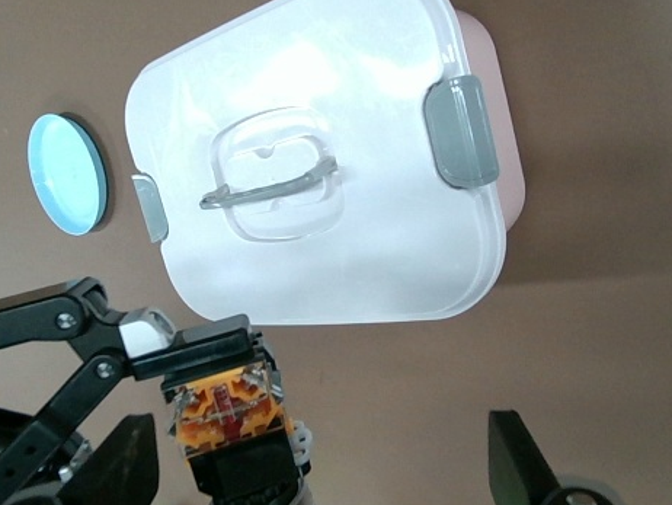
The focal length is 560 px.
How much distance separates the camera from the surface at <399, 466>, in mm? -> Around 650 mm
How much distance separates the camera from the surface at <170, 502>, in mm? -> Around 976 mm
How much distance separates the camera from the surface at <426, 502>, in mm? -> Around 642 mm
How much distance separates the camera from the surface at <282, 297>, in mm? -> Around 457 mm
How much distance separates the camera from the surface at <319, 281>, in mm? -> Around 430 mm
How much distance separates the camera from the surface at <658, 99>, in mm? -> Around 392 mm
